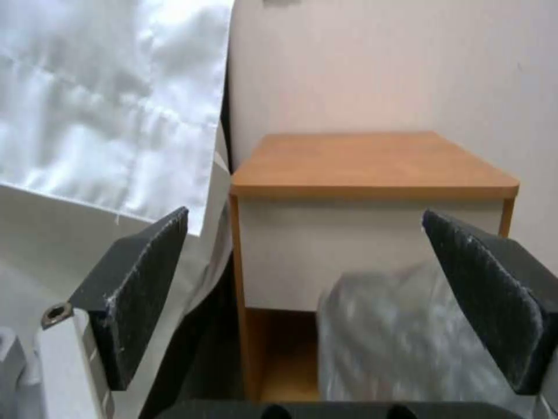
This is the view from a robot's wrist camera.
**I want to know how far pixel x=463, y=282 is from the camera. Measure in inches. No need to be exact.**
Looks like 4 inches.

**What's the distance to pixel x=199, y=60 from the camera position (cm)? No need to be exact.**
15 centimeters or so.

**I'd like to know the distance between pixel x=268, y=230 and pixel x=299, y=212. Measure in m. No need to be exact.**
Looks like 0.05 meters.

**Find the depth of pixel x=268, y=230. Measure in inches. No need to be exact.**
It's about 16 inches away.

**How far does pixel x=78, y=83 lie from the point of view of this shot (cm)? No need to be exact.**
It's roughly 14 centimeters from the lens.

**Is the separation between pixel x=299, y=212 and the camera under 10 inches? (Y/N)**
N

